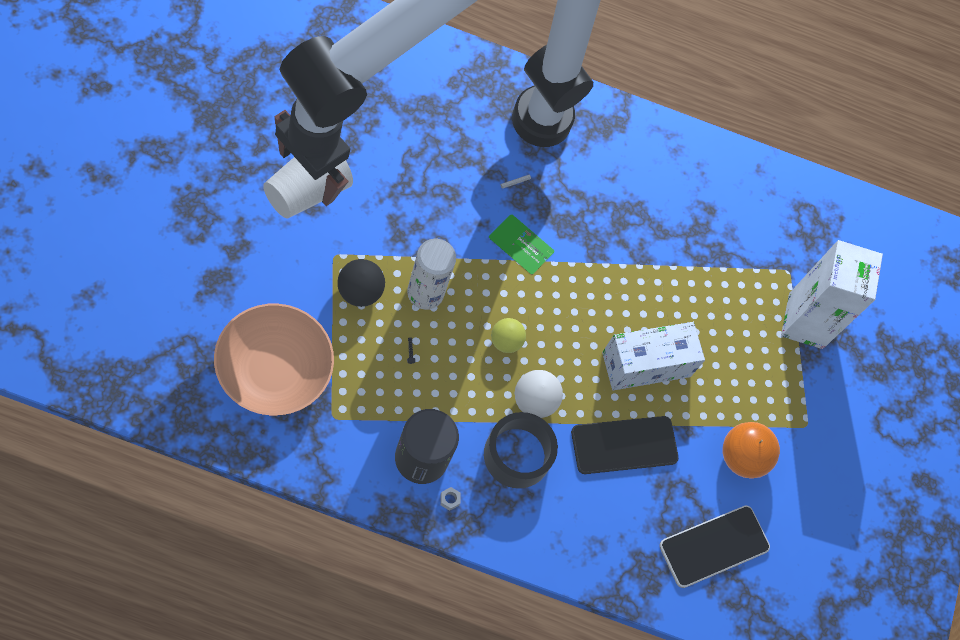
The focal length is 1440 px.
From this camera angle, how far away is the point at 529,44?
3.225m

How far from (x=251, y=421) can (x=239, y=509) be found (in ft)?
2.742

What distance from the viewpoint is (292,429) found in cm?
195.5

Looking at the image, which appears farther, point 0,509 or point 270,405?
point 0,509

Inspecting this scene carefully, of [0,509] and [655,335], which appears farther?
[0,509]

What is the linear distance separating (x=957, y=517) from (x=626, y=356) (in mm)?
537

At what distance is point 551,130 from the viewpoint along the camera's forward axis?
7.047 ft

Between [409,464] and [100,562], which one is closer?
[409,464]

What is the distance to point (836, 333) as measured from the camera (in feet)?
6.773

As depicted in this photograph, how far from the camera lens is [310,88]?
1.606 meters

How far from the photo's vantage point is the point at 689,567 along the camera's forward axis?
196.0cm

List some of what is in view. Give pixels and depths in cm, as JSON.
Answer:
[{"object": "can", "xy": [426, 446], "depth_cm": 186.0}]

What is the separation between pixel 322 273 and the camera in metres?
2.045

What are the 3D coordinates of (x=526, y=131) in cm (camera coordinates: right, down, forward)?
(6.9, -28.1, 214.7)

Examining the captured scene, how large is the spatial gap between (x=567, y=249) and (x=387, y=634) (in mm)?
953

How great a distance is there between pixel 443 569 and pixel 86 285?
104.9cm

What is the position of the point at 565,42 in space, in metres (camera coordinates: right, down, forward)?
(0.115, -0.372, 1.929)

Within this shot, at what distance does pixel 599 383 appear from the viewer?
204.8 cm
